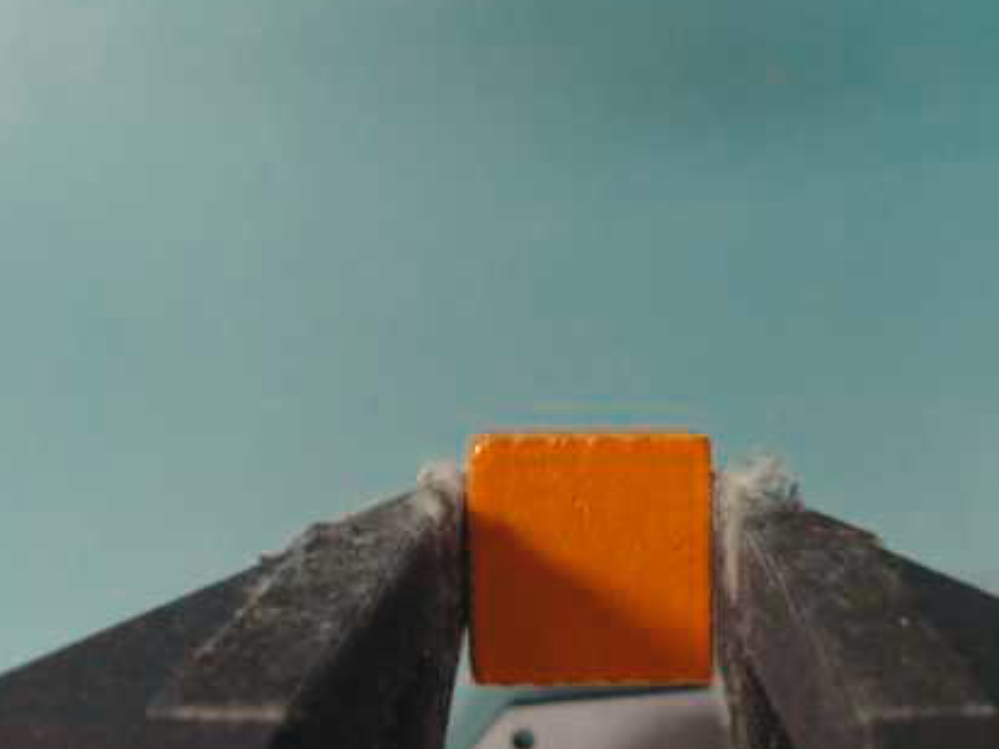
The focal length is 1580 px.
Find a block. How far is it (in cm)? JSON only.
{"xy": [590, 556], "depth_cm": 15.3}
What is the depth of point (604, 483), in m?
0.15
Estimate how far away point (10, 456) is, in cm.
33.5
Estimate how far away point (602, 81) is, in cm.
32.4
